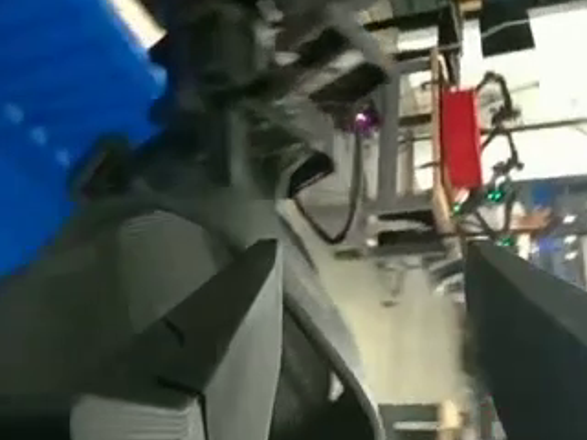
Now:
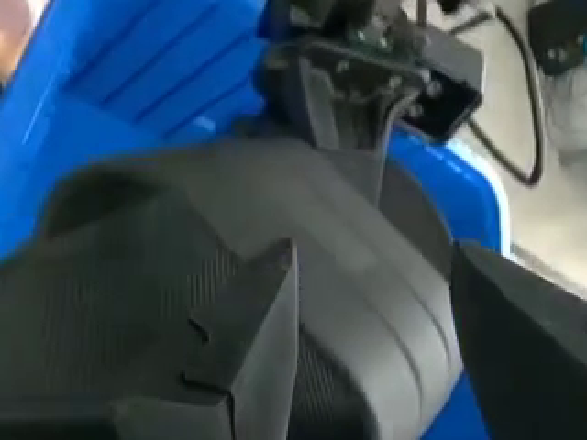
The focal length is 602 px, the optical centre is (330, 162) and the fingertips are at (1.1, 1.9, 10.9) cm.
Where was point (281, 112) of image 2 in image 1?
[189, 149]
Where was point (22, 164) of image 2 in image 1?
out of view
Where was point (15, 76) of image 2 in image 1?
out of view
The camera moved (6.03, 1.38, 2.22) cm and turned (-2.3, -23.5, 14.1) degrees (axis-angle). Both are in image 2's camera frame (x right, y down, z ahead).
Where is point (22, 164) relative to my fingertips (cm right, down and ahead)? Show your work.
Same point in image 1: out of view, so can't triangulate
Estimated depth ~ 28.4 cm
Right of the camera ~ -14.7 cm
Down from the camera ~ 0.1 cm
From the fingertips = (right, down, depth) - fingertips = (-14.7, 0.1, 28.4) - (1.1, 1.9, 10.9) = (-15.8, -1.8, 17.5) cm
Between the fingers? no
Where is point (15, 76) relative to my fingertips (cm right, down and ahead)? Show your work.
Same point in image 1: out of view, so can't triangulate
Estimated depth ~ 29.3 cm
Right of the camera ~ -15.5 cm
Down from the camera ~ -4.3 cm
From the fingertips = (right, down, depth) - fingertips = (-15.5, -4.3, 29.3) - (1.1, 1.9, 10.9) = (-16.6, -6.2, 18.4) cm
Between the fingers? no
